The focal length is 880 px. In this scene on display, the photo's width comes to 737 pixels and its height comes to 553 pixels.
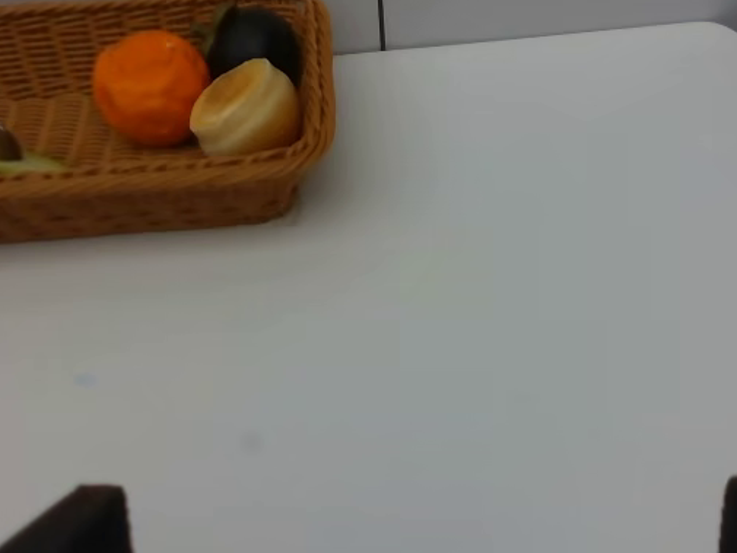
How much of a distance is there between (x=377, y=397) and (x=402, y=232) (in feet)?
0.392

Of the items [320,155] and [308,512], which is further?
[320,155]

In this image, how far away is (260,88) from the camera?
0.517 m

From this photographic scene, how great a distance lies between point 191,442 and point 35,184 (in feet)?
0.550

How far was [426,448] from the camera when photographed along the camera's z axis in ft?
1.379

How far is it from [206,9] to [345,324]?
267 mm

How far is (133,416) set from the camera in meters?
0.448

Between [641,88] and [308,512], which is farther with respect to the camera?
[641,88]

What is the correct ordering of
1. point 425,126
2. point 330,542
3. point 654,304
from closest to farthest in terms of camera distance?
point 330,542 → point 654,304 → point 425,126

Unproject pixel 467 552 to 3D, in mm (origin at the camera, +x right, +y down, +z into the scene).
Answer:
(44, 121, 382)

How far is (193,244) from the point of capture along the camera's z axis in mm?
530

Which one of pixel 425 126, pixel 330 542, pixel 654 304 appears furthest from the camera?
pixel 425 126

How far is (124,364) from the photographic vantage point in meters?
0.472

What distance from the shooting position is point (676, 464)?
403 millimetres

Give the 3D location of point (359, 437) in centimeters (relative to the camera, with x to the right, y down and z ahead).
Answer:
(-0.4, 7.9, 42.8)

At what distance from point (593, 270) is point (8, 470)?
321mm

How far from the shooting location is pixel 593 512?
0.390m

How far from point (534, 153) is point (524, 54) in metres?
0.109

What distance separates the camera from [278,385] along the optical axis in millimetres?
454

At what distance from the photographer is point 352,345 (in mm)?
468

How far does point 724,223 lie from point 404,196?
18.9cm

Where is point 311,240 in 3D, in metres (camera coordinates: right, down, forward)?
(-0.034, -0.022, 0.525)

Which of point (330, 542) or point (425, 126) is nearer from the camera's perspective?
point (330, 542)
